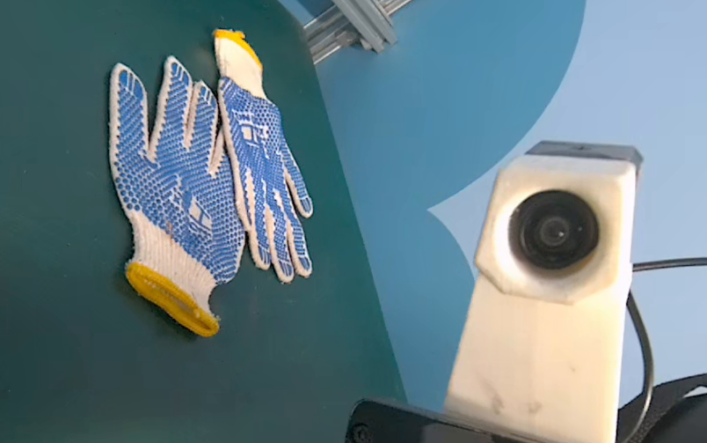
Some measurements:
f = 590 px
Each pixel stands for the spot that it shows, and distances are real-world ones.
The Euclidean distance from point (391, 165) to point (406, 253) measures 107 mm.
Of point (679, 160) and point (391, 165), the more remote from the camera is point (391, 165).
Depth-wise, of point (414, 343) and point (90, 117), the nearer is point (90, 117).
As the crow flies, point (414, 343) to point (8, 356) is 549 mm.
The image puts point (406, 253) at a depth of 763 mm.
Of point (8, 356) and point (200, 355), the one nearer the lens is point (8, 356).
